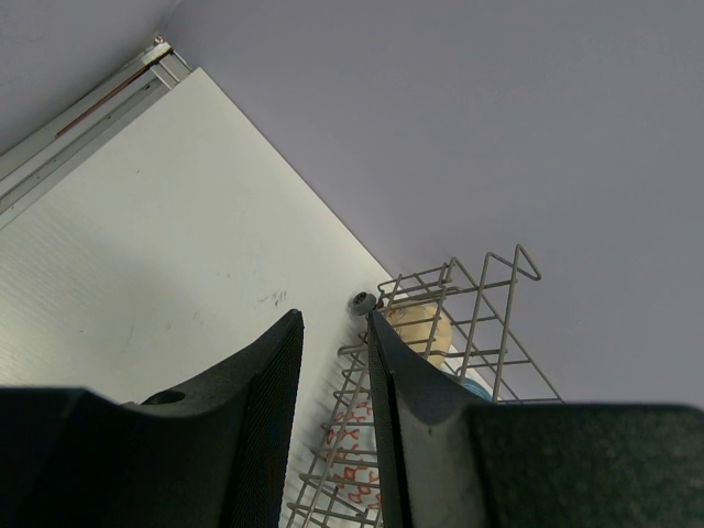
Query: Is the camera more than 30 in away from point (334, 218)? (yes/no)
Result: No
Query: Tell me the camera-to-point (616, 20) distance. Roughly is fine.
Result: 14 in
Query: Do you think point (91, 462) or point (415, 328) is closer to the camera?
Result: Point (91, 462)
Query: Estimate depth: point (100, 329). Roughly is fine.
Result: 15 in
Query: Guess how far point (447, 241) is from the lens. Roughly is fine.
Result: 23 in
